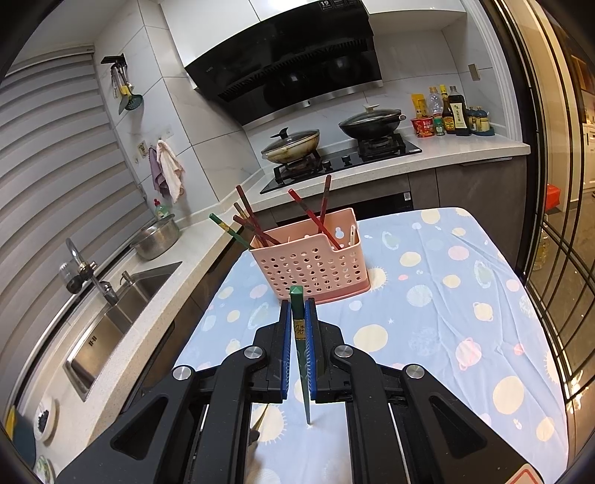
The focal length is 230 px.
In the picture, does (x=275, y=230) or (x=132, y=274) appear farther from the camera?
(x=132, y=274)

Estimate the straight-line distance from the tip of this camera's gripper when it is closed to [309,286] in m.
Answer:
0.288

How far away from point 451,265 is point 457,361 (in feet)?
0.661

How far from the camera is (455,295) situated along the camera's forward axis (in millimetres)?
318

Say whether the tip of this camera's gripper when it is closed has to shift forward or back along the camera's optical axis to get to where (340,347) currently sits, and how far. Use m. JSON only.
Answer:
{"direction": "back", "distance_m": 0.052}

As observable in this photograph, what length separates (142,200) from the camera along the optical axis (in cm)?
106.3

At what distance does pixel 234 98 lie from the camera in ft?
3.481

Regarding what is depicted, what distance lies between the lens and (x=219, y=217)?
100.0 cm

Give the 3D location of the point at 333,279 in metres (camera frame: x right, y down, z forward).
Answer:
(0.061, 0.050, 0.402)

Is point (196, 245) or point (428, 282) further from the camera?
point (196, 245)

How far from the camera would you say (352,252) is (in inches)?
14.81

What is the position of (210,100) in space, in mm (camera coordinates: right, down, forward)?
(-492, -833, 1019)

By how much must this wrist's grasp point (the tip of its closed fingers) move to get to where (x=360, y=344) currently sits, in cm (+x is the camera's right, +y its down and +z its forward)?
(9.2, 10.7, 19.5)

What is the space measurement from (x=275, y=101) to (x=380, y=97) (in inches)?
24.10

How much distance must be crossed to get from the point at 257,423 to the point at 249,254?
1.684 ft

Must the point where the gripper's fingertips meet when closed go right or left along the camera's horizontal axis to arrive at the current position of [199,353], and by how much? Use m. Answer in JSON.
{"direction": "left", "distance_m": 0.209}

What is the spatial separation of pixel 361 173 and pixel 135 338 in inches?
35.28

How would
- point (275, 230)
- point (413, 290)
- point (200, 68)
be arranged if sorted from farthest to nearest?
point (200, 68) > point (275, 230) > point (413, 290)

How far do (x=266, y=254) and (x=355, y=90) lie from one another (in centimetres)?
117.8

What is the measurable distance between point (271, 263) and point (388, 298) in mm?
213

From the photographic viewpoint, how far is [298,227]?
1.375ft

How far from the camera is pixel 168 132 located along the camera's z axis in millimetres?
843

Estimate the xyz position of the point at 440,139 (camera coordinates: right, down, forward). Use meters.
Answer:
(0.692, -0.543, 0.882)

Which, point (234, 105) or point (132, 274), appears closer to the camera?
point (132, 274)

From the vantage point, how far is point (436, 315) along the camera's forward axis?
306mm

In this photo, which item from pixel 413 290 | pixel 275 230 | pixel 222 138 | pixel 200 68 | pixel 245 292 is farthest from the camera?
pixel 222 138

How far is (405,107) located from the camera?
106.1 cm
